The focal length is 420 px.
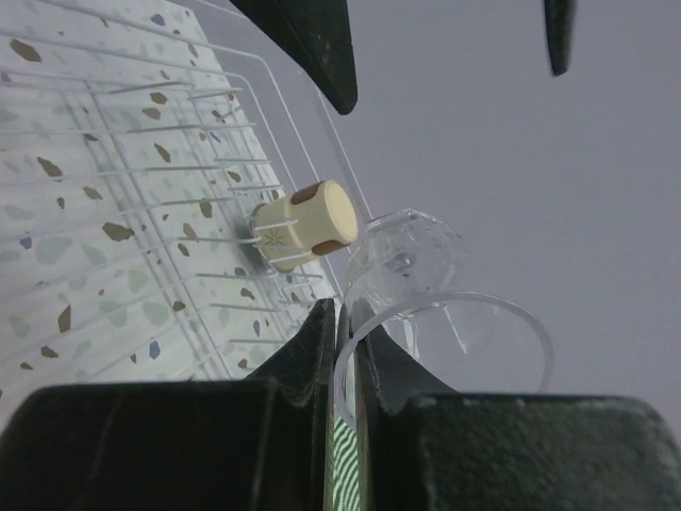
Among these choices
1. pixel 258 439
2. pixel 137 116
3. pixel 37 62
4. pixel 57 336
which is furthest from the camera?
pixel 137 116

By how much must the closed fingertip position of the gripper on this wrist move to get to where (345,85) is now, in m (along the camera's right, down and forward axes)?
(0.000, -0.099, 0.042)

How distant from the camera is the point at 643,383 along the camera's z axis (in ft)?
1.676

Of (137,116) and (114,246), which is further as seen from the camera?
(137,116)

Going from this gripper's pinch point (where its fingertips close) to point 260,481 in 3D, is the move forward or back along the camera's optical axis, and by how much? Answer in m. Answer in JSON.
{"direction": "back", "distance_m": 0.111}

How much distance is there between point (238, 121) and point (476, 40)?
11.12 inches

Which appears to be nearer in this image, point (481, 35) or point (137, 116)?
point (137, 116)

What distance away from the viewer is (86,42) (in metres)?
0.344

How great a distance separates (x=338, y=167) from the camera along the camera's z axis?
54.5 centimetres

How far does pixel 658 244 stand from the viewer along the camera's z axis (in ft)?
1.474

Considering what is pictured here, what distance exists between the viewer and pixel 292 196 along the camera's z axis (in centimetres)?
41.3

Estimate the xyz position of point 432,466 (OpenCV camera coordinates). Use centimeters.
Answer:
(0.6, 1.5, 3.0)

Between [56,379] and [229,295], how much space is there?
6.54 inches

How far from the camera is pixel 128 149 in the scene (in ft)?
1.136

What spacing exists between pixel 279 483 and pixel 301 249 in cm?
35.9

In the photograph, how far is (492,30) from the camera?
1.414ft

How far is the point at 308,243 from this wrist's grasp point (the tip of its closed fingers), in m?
0.256

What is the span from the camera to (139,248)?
0.326m

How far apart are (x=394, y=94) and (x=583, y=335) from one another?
0.375 metres

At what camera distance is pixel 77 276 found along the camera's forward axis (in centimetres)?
27.7

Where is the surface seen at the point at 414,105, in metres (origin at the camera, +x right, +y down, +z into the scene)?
(0.076, -0.182, 0.486)

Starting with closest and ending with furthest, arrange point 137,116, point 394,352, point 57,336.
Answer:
1. point 394,352
2. point 57,336
3. point 137,116

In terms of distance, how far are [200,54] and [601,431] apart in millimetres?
548

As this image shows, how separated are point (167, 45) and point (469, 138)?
34.2 centimetres

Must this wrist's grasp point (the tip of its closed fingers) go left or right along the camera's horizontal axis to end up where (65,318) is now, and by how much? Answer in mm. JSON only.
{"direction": "left", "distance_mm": 178}

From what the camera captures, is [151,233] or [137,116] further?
[137,116]

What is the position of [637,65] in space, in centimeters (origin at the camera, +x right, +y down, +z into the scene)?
(27.9, -19.0, 39.9)
